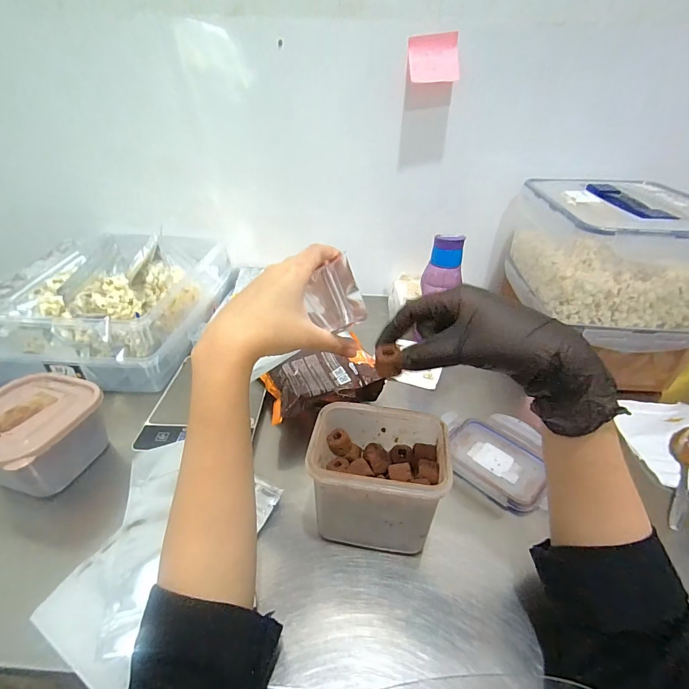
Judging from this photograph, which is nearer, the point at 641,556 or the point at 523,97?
the point at 641,556

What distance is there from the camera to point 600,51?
1.942 feet

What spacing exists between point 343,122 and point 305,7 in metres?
0.170

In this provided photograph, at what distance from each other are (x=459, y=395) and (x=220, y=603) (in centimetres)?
61.3

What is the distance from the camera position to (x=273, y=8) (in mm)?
569

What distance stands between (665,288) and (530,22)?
1.462ft

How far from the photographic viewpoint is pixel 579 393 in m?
0.238

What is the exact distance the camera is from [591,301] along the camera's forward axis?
484 mm

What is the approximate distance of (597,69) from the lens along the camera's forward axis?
608mm

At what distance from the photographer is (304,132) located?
70.2 centimetres

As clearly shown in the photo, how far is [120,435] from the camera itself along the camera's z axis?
0.565 meters

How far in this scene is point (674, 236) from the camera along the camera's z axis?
1.367ft

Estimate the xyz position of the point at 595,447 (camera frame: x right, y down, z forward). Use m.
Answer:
(0.172, 0.071, 0.255)

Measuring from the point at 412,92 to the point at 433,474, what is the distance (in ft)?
1.940

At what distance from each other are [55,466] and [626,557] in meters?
0.559

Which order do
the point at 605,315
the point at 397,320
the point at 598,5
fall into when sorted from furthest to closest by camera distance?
the point at 598,5 → the point at 605,315 → the point at 397,320

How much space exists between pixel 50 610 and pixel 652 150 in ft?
3.404

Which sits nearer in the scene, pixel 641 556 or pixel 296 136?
pixel 641 556

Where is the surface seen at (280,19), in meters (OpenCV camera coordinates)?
(-0.099, -0.503, 0.577)

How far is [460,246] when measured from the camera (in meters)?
0.597

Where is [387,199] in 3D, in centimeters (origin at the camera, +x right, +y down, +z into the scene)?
(8.9, -30.2, 77.8)

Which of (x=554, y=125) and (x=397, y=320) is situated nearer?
(x=397, y=320)

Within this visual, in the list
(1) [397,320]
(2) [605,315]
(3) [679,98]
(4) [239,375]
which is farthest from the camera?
(3) [679,98]
